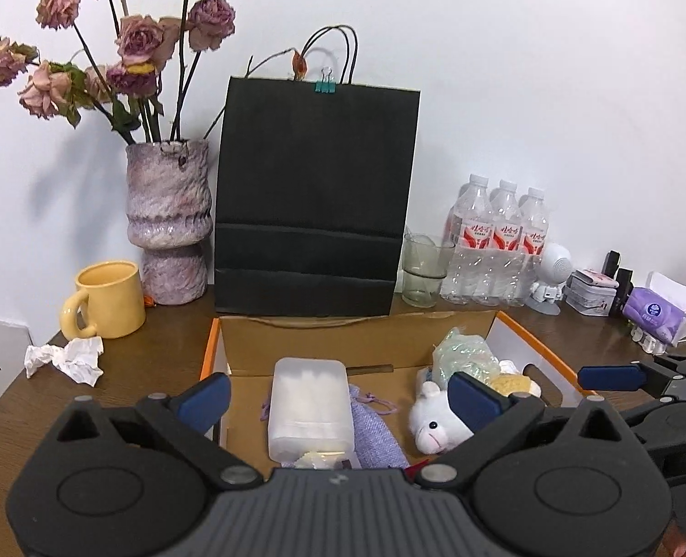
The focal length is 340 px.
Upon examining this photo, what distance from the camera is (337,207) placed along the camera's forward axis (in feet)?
1.438

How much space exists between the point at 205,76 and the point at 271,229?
0.289m

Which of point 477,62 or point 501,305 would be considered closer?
point 477,62

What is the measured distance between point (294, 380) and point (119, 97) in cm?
45.8

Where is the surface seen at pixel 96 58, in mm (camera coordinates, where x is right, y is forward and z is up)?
(-444, 396, 407)

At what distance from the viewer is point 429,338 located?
373 mm

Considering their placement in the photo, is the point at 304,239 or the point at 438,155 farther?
the point at 438,155

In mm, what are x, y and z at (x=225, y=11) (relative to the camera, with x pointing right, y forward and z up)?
(-131, 282, 306)

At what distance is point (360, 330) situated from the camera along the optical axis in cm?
35.0

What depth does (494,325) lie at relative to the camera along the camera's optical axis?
393 mm

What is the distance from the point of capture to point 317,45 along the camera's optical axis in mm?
447

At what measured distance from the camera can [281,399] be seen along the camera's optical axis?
249 mm

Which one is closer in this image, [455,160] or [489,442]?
[489,442]

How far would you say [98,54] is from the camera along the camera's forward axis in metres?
0.394

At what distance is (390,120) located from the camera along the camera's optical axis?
401mm

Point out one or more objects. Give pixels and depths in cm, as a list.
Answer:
- open cardboard box [212, 346]: 26.5 cm
- translucent white case [310, 406]: 24.5 cm
- lilac pouch [378, 442]: 25.1 cm
- crumpled tissue [68, 360]: 28.5 cm
- yellow mug [109, 301]: 35.0 cm
- shiny green wrap ball [465, 355]: 28.0 cm

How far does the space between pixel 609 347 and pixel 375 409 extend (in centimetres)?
47.9

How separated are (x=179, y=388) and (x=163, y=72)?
1.594ft
